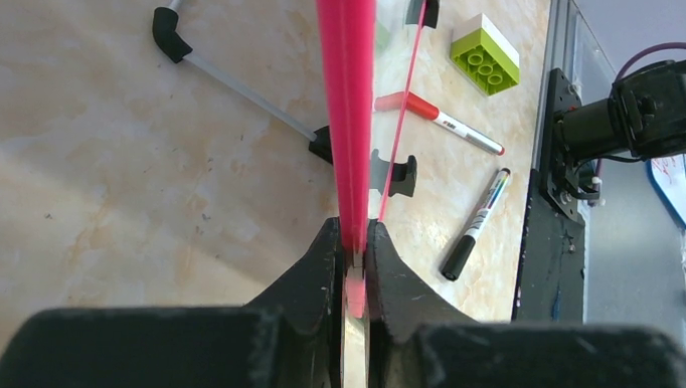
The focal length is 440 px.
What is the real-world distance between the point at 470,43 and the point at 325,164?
20.0cm

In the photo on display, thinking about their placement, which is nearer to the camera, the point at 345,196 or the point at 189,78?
the point at 345,196

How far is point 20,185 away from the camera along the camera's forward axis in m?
0.16

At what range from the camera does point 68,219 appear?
168 mm

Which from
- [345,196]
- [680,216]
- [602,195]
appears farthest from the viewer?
[680,216]

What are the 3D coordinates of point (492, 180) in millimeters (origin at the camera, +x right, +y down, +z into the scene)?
(135, -12, 389)

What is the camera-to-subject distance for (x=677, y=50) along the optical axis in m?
0.69

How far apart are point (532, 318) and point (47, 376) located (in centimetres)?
40.8

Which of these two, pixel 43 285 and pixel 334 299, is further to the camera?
pixel 43 285

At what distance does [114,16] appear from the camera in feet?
0.64

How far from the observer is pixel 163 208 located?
192 millimetres

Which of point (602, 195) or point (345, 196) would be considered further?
point (602, 195)

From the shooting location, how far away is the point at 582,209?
1.675 feet

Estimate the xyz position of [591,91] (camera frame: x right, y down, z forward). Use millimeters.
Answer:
(375, -154, 636)

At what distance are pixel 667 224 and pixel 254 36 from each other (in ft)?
2.77

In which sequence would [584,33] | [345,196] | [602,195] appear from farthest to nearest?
[584,33]
[602,195]
[345,196]

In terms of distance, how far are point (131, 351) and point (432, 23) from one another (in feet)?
1.15

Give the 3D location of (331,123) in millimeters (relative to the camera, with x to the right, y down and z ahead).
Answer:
(-2, -12, 71)

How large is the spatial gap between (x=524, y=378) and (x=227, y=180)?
0.20 m

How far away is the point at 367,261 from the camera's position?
11.9 centimetres

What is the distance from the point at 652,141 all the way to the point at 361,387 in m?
0.36

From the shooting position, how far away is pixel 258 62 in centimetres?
24.2

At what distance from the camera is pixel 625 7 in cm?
66.4
